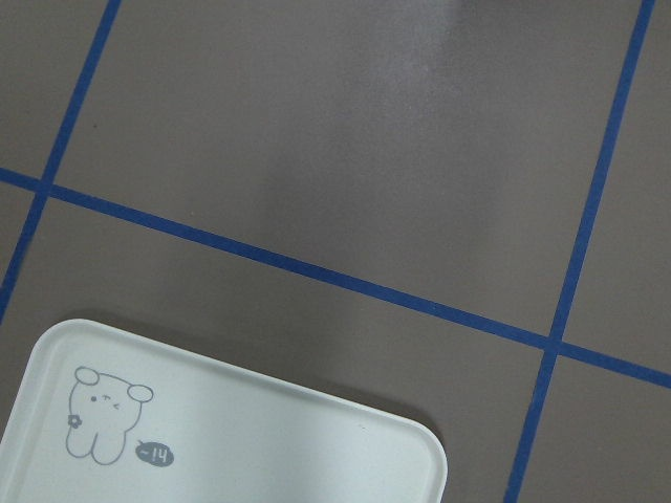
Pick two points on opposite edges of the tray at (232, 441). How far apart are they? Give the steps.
Actual span ≈ 29.4 cm
Edges: (13, 408), (415, 408)
Apparent span = 415 - 13 = 402 px
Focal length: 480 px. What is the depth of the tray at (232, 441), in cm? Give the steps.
Depth = focal length · actual span / apparent span = 480 · 29.4 / 402 = 35.1 cm
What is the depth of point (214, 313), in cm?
36.3
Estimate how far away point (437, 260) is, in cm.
36.7
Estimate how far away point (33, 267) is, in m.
0.365
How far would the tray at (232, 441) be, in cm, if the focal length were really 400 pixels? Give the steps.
Depth = focal length · actual span / apparent span = 400 · 29.4 / 402 = 29.3 cm
